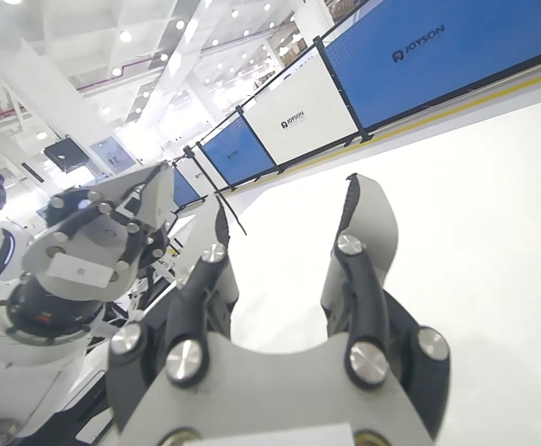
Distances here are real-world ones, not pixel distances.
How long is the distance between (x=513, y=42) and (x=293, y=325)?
7.480ft

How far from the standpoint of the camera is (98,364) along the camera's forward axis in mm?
1500

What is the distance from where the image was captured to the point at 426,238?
270 millimetres

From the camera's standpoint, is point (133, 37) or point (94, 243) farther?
point (133, 37)

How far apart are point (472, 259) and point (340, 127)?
248.6 cm

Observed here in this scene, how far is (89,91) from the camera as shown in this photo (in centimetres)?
555.2

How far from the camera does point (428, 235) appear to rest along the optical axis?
271mm

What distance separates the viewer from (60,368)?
23.0 cm

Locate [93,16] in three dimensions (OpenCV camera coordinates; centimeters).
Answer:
(-355.5, -419.6, 452.1)

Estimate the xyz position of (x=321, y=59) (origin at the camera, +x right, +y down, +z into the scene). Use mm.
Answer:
(484, -1525, 2022)

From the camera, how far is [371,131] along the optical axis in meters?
2.27

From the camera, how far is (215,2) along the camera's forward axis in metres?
5.57

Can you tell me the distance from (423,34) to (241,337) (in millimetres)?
2306

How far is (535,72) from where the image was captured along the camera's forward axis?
1.37 metres

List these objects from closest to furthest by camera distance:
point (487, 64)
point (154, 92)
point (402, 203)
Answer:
point (402, 203), point (487, 64), point (154, 92)

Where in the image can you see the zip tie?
(233, 217)

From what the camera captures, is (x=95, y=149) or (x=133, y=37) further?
(x=133, y=37)

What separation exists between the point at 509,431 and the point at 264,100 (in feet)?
9.58
